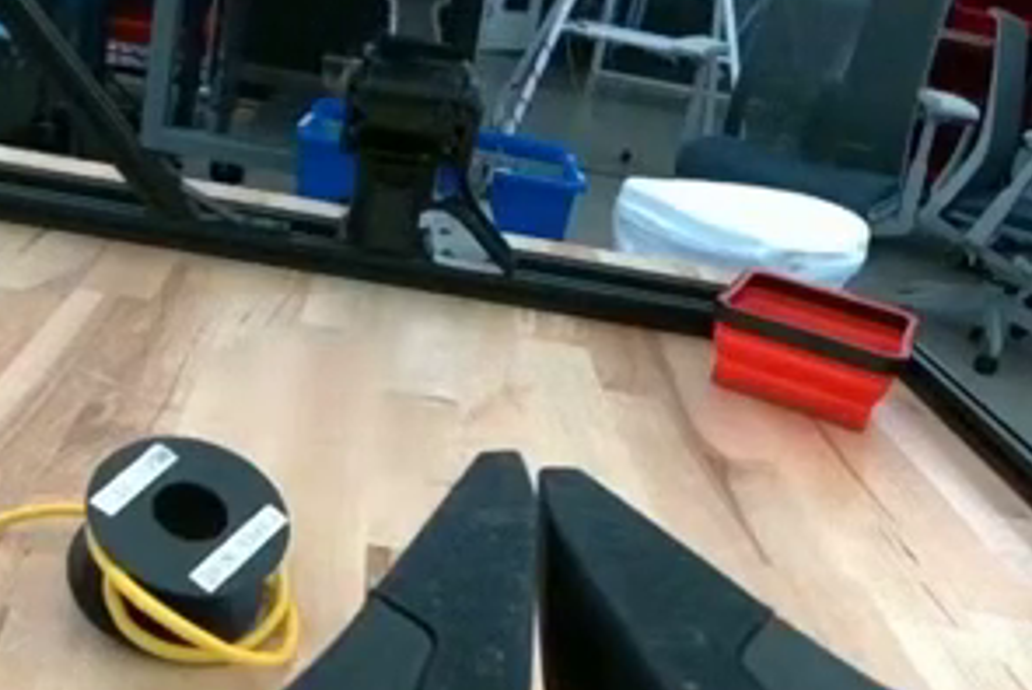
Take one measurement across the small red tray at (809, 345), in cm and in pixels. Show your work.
Physical size ≈ 10.4 cm
Opposite edges: (718, 316), (894, 374)
Size in the image = √((894 - 718)² + (374 - 316)²) = 185 px
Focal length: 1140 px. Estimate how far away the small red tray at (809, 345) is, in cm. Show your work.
Distance = focal length · physical size / size in the image = 1140 · 10.4 / 185 = 64.1 cm
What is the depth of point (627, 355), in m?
0.713
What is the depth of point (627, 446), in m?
0.588
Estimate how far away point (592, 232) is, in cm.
271.4
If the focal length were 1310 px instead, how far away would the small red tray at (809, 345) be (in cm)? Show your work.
Distance = focal length · physical size / size in the image = 1310 · 10.4 / 185 = 73.6 cm
